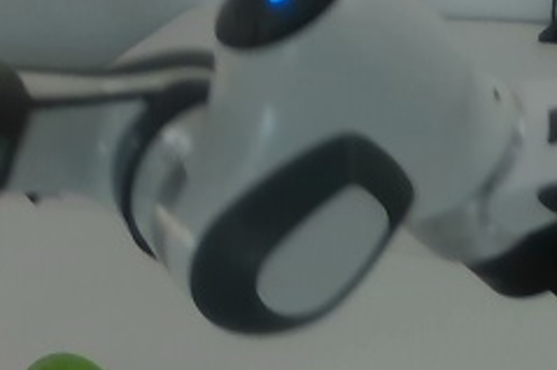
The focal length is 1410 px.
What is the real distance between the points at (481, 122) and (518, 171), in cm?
3.1
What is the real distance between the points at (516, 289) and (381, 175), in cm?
14.4
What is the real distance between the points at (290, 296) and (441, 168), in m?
0.10
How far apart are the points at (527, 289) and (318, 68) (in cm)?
20.1
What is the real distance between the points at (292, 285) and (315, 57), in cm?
10.3
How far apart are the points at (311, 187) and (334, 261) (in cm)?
3.9
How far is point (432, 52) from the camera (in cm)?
62.5
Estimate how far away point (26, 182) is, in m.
0.68
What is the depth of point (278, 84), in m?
0.60
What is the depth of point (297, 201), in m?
0.61
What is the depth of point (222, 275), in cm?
62.3
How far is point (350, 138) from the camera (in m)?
0.62
